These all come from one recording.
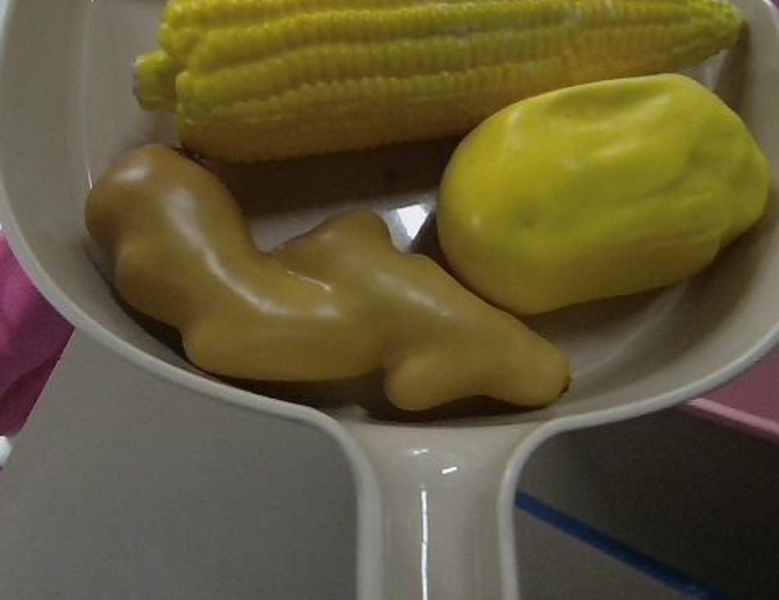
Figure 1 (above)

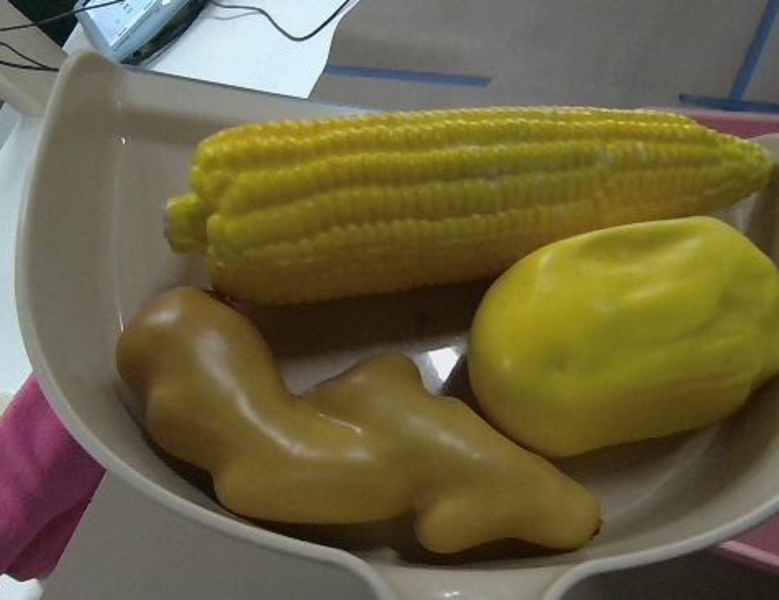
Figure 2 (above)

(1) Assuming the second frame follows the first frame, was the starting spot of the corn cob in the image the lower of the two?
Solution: no
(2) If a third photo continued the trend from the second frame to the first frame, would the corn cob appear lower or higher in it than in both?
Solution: higher
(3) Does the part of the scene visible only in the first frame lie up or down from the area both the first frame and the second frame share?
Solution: down
